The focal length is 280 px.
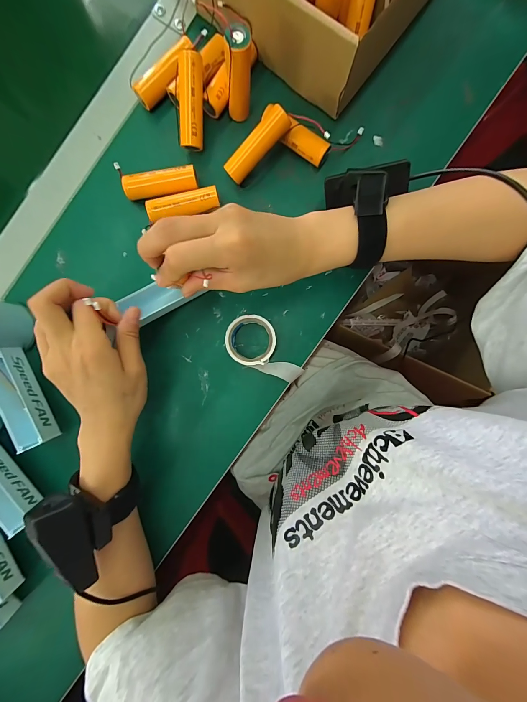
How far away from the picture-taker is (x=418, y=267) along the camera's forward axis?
963 mm

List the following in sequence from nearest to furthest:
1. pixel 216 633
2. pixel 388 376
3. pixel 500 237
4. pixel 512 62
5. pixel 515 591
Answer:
1. pixel 515 591
2. pixel 500 237
3. pixel 216 633
4. pixel 512 62
5. pixel 388 376

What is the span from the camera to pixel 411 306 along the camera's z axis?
0.85 metres

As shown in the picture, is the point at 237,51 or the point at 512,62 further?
the point at 512,62

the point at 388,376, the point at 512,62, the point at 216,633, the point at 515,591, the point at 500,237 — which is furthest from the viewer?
the point at 388,376

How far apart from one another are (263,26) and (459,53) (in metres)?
0.21

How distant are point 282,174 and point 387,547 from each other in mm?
341

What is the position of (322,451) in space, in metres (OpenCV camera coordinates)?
(0.058, 0.100, 0.281)

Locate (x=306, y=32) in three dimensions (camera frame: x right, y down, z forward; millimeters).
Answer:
(36, -265, 236)

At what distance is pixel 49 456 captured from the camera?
1.020ft

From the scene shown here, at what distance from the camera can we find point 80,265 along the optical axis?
0.30m

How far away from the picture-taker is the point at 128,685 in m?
0.21

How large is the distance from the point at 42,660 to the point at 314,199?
2.132 feet

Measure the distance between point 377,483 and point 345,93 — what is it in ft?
1.14

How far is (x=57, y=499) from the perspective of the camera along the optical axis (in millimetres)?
207

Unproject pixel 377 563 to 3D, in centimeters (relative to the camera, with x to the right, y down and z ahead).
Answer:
(7.6, 14.1, 18.8)

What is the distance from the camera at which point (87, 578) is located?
213 millimetres

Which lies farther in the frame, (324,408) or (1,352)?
(324,408)

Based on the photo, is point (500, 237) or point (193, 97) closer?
point (500, 237)

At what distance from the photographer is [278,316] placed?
30.0cm

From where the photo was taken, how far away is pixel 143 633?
238mm

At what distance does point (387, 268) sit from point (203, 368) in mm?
756

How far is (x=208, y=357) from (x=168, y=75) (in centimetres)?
27.8
